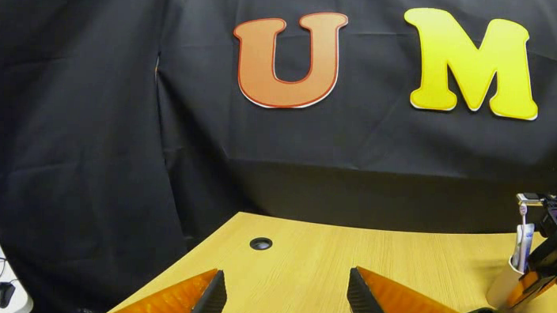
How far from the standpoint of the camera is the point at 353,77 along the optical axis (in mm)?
559

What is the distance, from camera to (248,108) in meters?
0.653

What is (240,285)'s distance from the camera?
1.304ft

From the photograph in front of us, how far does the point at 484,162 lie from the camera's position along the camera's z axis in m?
0.465

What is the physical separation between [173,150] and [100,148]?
23.7cm

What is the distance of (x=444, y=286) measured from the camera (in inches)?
13.42

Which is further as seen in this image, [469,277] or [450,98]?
[450,98]

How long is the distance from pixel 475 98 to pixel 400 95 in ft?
0.638

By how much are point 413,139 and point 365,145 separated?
0.120 metres

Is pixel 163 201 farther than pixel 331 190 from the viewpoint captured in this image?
Yes

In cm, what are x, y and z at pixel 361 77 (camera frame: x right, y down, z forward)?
(19.7, -21.7, 55.3)

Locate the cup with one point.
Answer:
[504,285]

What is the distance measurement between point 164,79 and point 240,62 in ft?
0.869

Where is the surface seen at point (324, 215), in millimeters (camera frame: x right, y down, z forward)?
(123, 179, 645)

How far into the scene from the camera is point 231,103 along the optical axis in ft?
2.188

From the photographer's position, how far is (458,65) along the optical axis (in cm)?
44.8

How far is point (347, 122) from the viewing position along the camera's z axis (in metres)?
0.579

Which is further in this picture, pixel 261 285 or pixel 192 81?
pixel 192 81
